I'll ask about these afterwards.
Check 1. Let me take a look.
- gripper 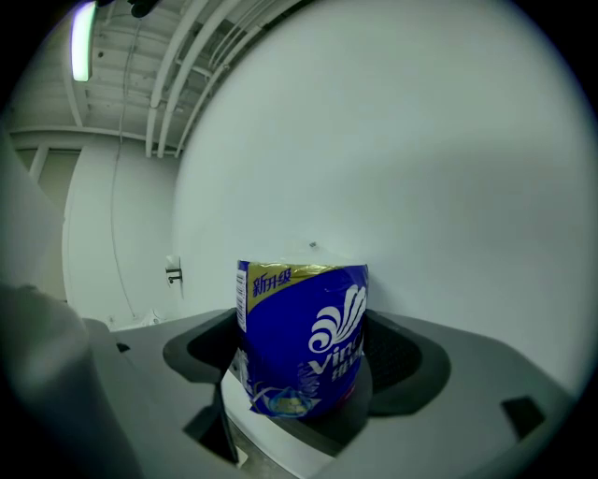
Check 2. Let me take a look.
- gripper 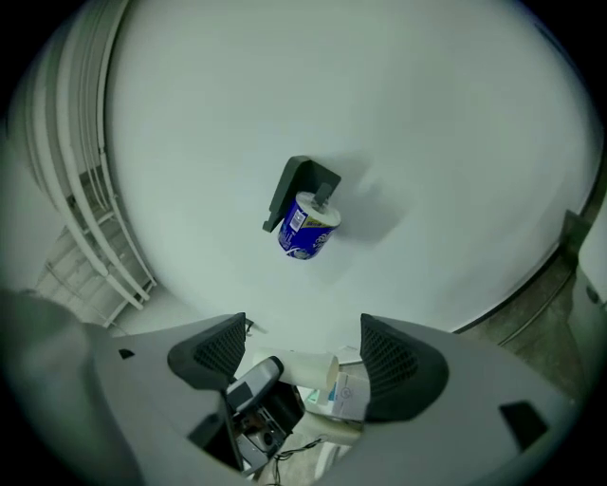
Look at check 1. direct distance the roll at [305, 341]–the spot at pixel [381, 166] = 14.8 cm
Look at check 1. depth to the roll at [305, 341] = 5.3 cm
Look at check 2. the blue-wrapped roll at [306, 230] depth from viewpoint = 24.0 cm
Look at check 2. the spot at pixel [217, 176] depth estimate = 36.5 cm
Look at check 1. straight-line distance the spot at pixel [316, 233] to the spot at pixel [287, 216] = 5.1 cm
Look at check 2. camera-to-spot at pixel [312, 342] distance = 90.5 cm
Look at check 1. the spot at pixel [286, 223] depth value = 18.6 cm
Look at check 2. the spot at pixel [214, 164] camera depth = 34.3 cm
